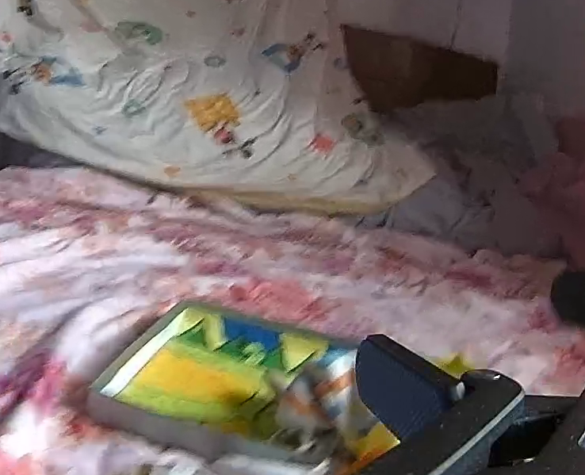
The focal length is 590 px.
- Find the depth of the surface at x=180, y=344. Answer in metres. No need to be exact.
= 0.67
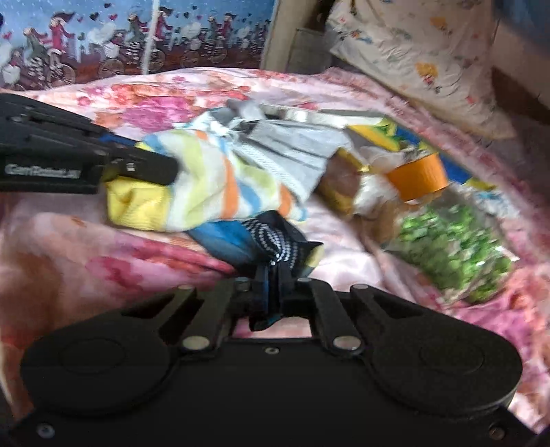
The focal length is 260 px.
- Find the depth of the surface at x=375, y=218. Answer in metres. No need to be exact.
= 0.27
